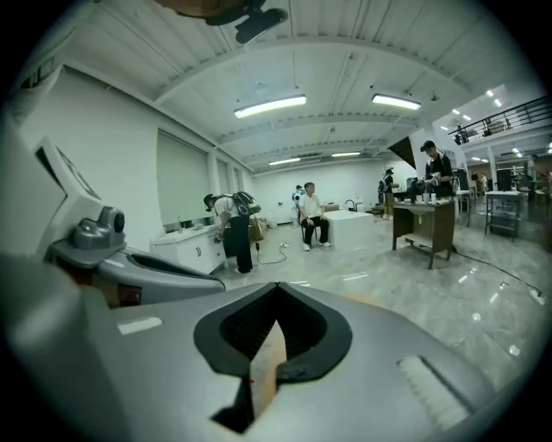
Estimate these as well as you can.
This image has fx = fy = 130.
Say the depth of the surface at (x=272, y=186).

It's roughly 500.4 cm from the lens.

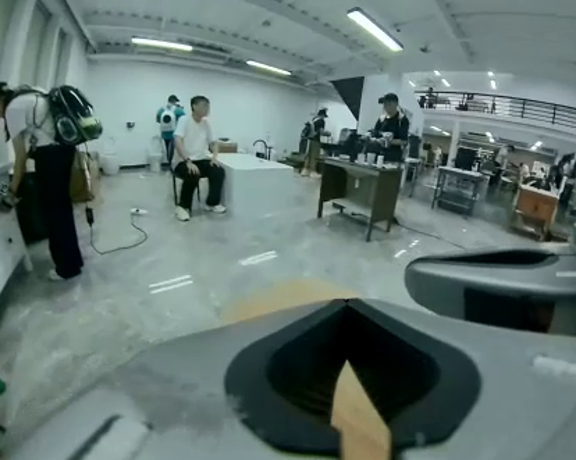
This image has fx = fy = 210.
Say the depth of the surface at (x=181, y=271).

It's roughly 152.7 cm from the lens.

